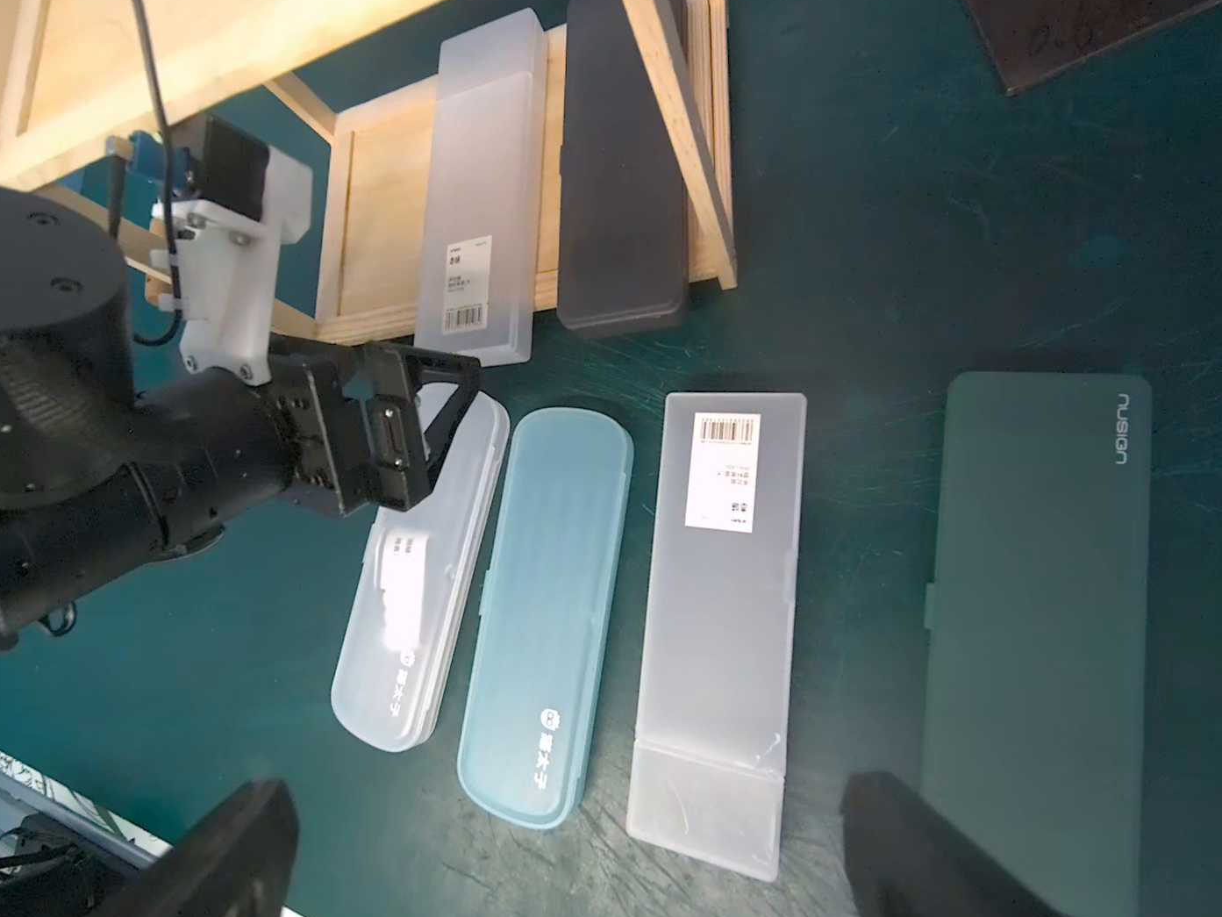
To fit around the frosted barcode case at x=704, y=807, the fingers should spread 2.7 in.
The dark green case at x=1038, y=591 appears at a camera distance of 9.6 in.
